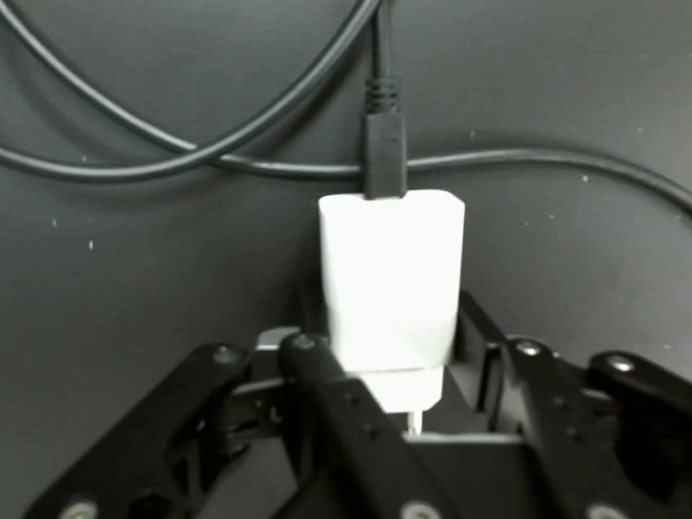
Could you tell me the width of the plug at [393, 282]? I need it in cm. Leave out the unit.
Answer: 3.7
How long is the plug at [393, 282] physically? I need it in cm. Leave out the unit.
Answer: 6.5
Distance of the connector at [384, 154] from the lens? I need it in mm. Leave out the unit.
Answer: 144
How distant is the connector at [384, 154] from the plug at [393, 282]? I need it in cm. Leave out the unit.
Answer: 3.5
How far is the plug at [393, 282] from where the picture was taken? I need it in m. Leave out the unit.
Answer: 0.147
